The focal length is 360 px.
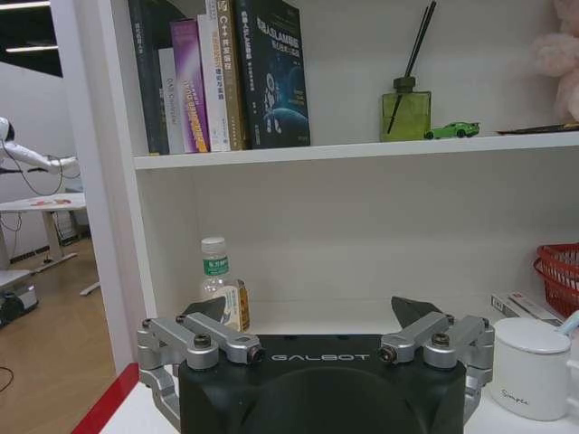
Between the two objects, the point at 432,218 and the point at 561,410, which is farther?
the point at 432,218

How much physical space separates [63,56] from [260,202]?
0.421 metres

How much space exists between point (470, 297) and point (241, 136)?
567 mm

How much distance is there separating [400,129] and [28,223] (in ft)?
14.102

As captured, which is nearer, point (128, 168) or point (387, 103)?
point (128, 168)

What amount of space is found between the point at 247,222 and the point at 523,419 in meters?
0.542

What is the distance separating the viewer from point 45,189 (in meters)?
3.831

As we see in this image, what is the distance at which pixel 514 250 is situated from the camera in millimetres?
716

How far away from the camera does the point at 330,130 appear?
2.256 ft

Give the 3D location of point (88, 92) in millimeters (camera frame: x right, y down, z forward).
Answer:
(-410, -263, 715)

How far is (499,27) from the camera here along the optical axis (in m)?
0.631

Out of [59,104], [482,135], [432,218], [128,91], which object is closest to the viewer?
[128,91]

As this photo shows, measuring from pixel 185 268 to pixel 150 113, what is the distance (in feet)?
0.945

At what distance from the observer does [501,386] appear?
435 mm

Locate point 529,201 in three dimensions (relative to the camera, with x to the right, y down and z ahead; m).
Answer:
(0.465, -0.042, 0.693)

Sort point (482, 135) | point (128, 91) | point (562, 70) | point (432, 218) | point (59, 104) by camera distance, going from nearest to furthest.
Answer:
point (128, 91), point (562, 70), point (482, 135), point (432, 218), point (59, 104)

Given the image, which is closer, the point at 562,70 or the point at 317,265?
the point at 562,70

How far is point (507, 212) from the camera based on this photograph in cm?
70.0

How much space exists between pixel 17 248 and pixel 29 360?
2.248 m

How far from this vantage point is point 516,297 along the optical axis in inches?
26.67

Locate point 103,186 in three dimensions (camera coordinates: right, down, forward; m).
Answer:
(-0.400, -0.077, 0.756)

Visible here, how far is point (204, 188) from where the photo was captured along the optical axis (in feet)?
2.413

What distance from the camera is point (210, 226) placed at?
0.752 meters
